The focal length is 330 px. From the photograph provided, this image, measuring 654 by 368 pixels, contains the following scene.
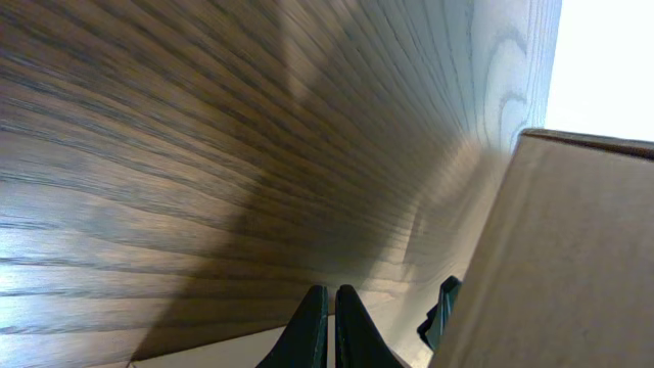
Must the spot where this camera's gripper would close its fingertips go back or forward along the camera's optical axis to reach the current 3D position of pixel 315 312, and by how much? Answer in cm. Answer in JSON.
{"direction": "back", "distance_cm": 2.1}

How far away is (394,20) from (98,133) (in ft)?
0.397

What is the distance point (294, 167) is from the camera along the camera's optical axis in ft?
0.472

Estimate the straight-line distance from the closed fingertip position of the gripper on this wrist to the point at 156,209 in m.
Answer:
0.060

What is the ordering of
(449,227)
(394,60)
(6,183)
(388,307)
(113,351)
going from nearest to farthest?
(6,183) → (113,351) → (394,60) → (388,307) → (449,227)

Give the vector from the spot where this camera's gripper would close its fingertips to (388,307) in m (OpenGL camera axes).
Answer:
(0.073, -0.117, -0.312)

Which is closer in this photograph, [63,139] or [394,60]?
[63,139]

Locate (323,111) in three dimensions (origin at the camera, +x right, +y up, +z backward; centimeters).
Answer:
(-0.3, 3.0, -14.0)

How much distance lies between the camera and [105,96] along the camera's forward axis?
0.079 meters

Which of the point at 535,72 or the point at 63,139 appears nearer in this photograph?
the point at 63,139

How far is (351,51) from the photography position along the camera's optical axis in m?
0.133

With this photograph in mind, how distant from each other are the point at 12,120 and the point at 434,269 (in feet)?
1.692

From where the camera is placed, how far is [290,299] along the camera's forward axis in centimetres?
20.3

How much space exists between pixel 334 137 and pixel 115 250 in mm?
96

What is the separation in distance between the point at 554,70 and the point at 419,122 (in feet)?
1.135

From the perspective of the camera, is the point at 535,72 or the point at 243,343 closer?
the point at 243,343

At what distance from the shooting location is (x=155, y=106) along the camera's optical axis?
0.088m

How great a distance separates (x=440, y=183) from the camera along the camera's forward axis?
314 mm

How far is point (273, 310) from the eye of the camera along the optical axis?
193 mm

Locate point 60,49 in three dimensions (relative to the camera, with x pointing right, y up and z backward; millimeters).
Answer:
(-56, 28, -69)

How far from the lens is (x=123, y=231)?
0.099m

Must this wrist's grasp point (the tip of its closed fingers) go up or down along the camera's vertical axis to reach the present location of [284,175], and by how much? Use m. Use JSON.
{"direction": "up", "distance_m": 0.038}

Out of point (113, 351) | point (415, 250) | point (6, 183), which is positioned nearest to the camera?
point (6, 183)

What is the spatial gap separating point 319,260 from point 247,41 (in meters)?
0.140

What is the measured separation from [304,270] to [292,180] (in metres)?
0.072

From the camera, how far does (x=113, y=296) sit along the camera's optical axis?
108 mm

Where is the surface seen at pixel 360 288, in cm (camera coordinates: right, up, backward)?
(2.6, -9.2, -29.2)
